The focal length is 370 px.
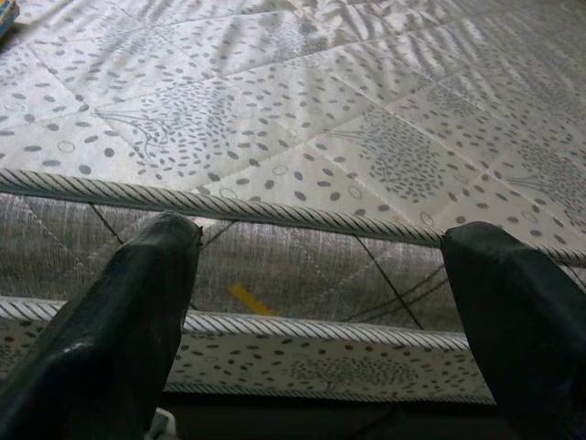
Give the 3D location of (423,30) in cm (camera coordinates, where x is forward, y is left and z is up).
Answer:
(50.4, -17.6, 25.1)

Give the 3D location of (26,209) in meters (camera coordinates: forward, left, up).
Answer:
(0.196, 0.139, 0.004)

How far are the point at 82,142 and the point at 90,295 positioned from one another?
0.650 feet

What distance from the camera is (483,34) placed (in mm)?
549

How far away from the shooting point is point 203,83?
0.300m

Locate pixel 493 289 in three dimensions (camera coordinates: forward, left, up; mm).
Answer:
(77, -41, -15)

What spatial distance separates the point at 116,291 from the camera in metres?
0.062

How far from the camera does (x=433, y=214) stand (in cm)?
24.7

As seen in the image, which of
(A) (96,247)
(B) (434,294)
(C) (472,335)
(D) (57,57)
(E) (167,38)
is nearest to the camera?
(C) (472,335)

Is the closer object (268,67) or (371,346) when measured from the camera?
(371,346)

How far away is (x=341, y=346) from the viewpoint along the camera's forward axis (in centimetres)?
25.8

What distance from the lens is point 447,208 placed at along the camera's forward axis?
25.5 cm

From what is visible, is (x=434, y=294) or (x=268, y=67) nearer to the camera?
(x=434, y=294)

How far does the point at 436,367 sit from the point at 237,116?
0.244 meters

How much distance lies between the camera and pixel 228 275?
21.9 cm

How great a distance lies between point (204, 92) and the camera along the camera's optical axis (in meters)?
0.292

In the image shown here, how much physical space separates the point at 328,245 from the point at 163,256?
15.3 centimetres

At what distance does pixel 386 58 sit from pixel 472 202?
0.722 feet

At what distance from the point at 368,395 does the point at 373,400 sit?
16 millimetres

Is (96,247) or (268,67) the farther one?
(268,67)

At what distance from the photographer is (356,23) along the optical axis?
46.8cm

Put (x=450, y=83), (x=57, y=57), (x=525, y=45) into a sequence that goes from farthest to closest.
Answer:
(x=525, y=45), (x=450, y=83), (x=57, y=57)

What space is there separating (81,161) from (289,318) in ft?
0.515
